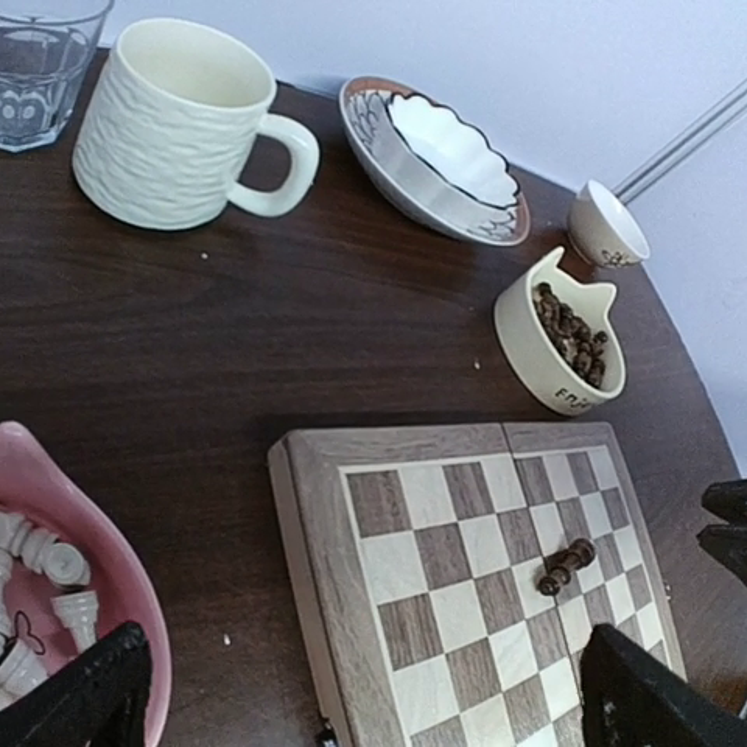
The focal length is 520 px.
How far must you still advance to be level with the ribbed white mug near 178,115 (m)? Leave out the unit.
0.177
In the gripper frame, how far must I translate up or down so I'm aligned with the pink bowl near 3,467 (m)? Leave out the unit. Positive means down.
-0.006
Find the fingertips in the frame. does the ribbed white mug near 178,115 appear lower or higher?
higher
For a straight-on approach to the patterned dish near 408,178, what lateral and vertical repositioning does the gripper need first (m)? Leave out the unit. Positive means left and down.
[-0.029, -0.079]
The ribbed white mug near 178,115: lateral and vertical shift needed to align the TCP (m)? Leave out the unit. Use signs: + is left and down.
[0.088, -0.115]
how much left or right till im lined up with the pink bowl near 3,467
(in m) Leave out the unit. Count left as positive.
0.117
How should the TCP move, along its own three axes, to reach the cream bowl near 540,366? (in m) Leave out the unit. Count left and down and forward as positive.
[-0.128, 0.052, 0.287]
